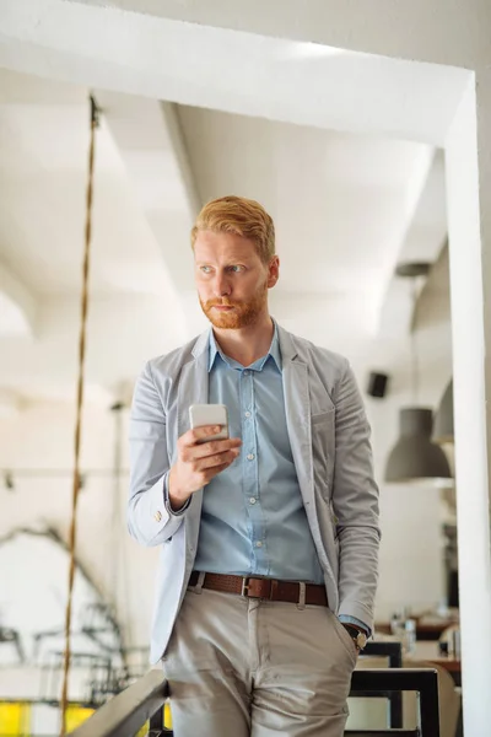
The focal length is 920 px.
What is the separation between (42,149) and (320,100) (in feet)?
8.01

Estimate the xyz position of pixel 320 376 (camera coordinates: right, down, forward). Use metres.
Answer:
(0.13, 0.01, 1.64)

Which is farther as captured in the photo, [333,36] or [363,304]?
[363,304]

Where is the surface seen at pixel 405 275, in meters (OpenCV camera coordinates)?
(0.94, -0.54, 5.40)

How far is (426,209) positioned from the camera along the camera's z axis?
4.13 m

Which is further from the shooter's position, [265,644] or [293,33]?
[293,33]

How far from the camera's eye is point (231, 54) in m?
1.95

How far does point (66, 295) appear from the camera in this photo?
7.08 metres

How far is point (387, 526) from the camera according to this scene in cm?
751

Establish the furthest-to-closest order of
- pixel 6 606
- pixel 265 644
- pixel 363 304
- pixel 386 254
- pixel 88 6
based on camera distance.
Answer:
pixel 6 606 → pixel 363 304 → pixel 386 254 → pixel 88 6 → pixel 265 644

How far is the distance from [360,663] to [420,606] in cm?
464

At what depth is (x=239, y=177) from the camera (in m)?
4.30

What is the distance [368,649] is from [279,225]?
9.52 ft

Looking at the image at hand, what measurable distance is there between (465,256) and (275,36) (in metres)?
0.61

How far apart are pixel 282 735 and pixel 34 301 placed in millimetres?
6000

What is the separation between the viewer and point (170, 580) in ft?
4.93

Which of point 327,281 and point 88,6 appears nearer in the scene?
point 88,6

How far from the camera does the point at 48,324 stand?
23.7ft

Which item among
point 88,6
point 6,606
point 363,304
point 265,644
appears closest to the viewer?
point 265,644

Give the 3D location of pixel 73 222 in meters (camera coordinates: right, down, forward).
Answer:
(-0.98, -0.83, 5.22)

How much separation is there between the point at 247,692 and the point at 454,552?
21.1 feet

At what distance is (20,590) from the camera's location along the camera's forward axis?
31.9 ft

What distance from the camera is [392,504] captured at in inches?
299
